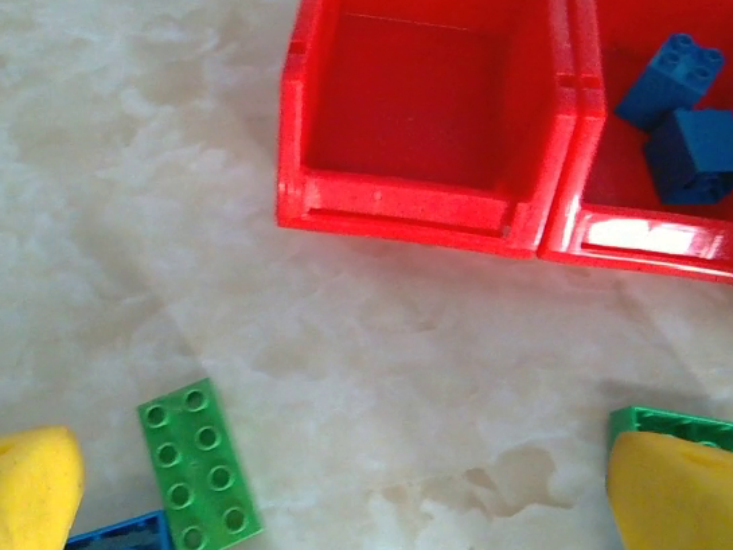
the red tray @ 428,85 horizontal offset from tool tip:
5 cm to the right
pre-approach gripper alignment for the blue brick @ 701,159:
18 cm to the right, 0 cm up
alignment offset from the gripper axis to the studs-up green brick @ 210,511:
5 cm to the left, 10 cm down
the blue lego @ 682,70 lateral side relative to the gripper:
right
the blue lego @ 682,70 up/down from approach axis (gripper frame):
4 cm up
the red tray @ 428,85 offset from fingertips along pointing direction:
26 cm
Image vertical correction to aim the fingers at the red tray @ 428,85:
up
